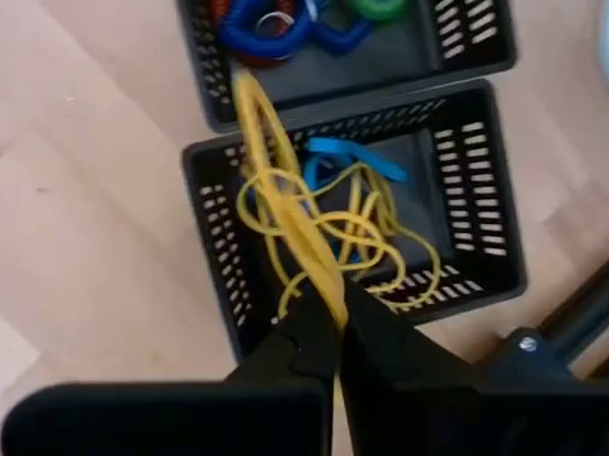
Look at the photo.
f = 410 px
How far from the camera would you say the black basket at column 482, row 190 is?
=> Its depth is about 8.9 inches.
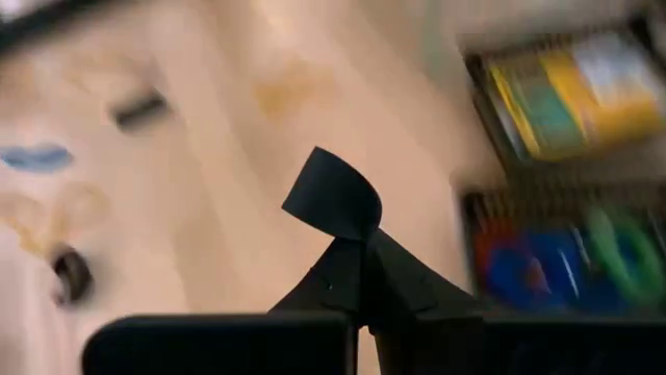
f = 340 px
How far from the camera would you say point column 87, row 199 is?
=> Its depth is about 13.4 inches.
